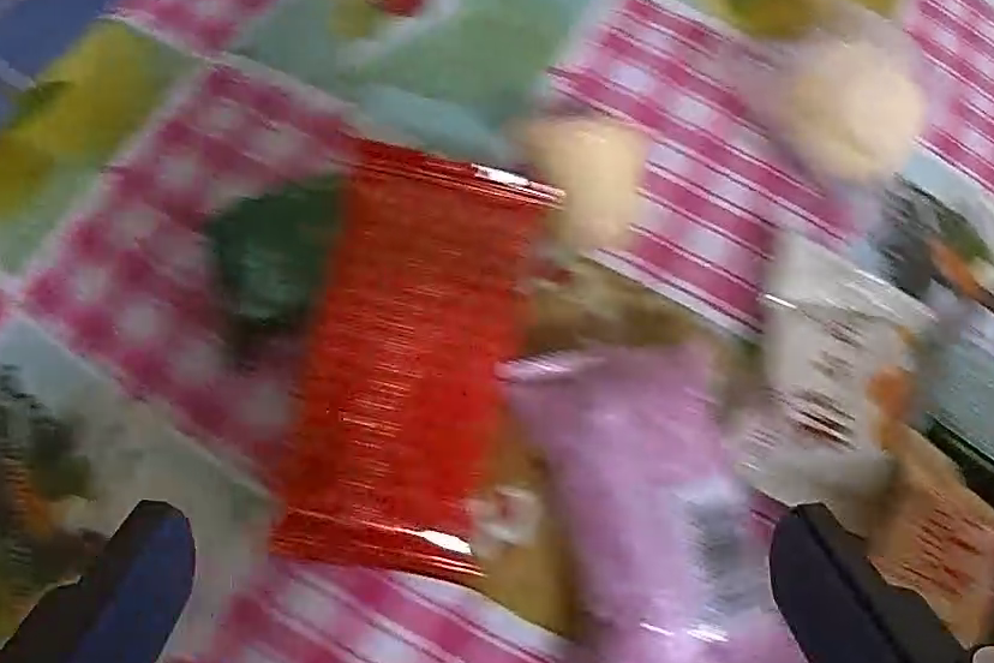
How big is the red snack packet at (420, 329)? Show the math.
True size ≈ 11.5 cm
Edge pixels: (372, 564), (455, 162)
Size in pixels = √((455 - 372)² + (564 - 162)²) = 410 px
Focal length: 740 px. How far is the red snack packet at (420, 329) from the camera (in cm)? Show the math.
Depth = focal length · true size / size in pixels = 740 · 11.5 / 410 = 20.8 cm
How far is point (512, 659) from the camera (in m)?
0.195
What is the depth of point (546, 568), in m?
0.206
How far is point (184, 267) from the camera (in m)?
0.236
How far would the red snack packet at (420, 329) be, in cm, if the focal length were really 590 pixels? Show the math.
Depth = focal length · true size / size in pixels = 590 · 11.5 / 410 = 16.5 cm
